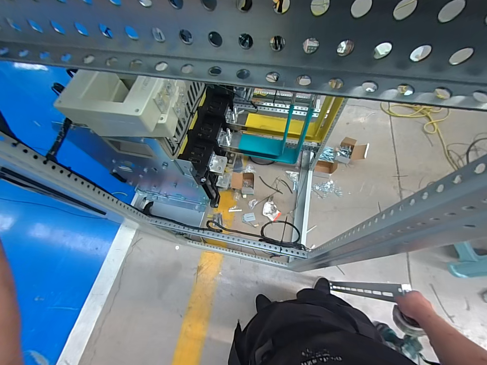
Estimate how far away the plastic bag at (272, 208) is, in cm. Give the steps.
Edges: (273, 197), (262, 212)
Physical size ≈ 12.5 cm
Size in pixels = √((273 - 262)² + (212 - 197)²) = 19 px
Focal length ≈ 200 px
Depth = focal length × physical size / size in pixels = 200 × 12.5 / 19 = 131.6 cm
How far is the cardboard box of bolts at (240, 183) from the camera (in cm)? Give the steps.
Edges: (230, 183), (254, 183)
Physical size ≈ 16.4 cm
Size in pixels = 254 - 230 = 24 px
Depth = focal length × physical size / size in pixels = 200 × 16.4 / 24 = 136.7 cm
